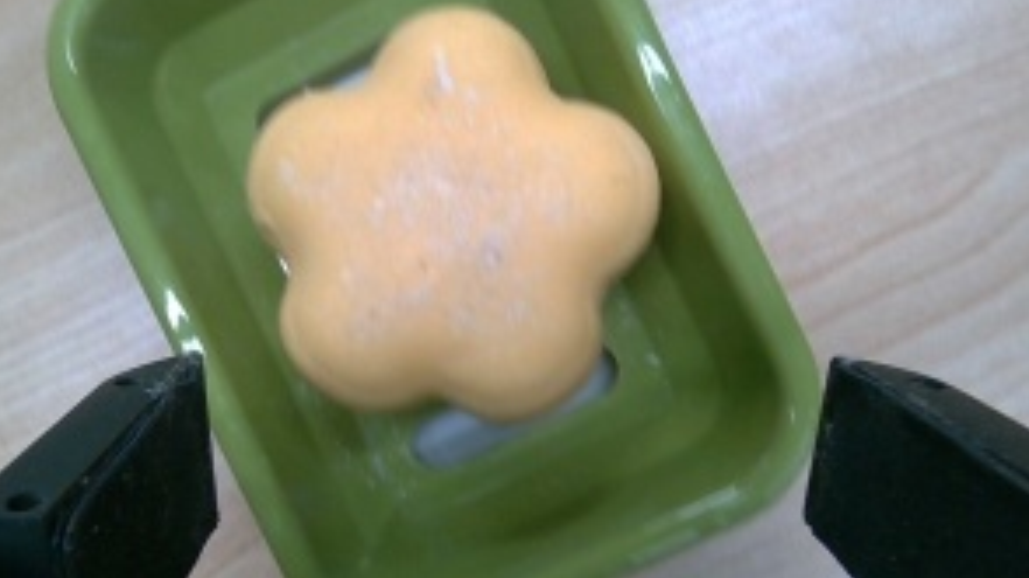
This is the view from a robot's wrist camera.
The true width of the orange flower-shaped soap is 0.064 m.
Comparing the green soap dish and the orange flower-shaped soap, the more distant object is the green soap dish.
